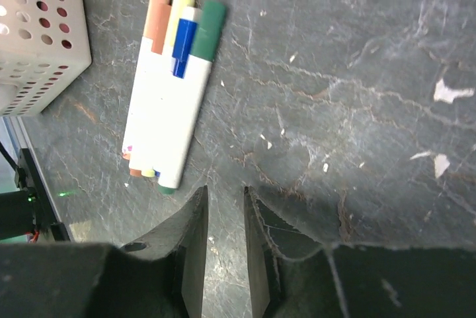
Prompt: How far away along the pointing direction is the pen cap at (x=210, y=26) from the gripper fingertips? Answer in a sentence.
Response: Measured along the approach axis, the fingertips are short of the pen cap at (x=210, y=26) by 75 mm.

